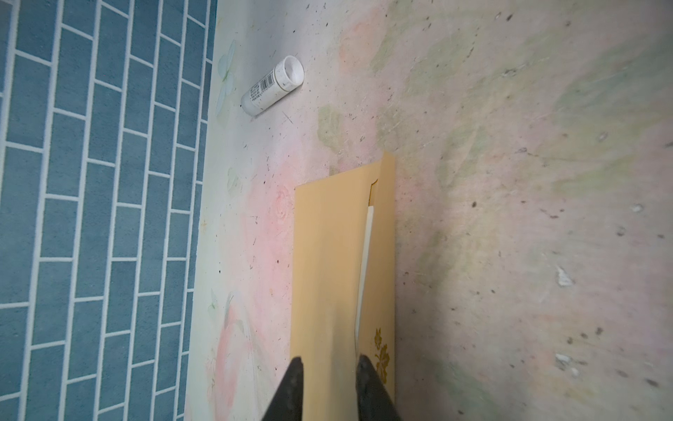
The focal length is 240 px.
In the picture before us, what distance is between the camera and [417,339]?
138mm

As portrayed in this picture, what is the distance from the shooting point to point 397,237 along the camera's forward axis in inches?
6.00

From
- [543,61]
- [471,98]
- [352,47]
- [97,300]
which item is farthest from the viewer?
[97,300]

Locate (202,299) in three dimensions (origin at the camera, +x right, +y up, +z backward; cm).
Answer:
(-22.9, -11.8, -43.1)

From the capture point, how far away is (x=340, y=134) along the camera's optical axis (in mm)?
199

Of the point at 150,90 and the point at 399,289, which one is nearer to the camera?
the point at 399,289

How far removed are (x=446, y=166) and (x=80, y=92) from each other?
56.1cm

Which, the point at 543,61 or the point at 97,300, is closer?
the point at 543,61

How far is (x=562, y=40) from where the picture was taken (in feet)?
0.336

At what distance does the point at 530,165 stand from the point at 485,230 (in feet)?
0.107

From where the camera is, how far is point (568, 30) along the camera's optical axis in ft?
0.332

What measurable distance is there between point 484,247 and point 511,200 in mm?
24

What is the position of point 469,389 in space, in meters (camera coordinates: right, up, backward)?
(0.071, -0.074, -0.118)

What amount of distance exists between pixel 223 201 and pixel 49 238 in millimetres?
268

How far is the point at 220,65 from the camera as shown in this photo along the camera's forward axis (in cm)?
44.5

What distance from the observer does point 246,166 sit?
0.334m

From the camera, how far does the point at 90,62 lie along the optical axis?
0.392m
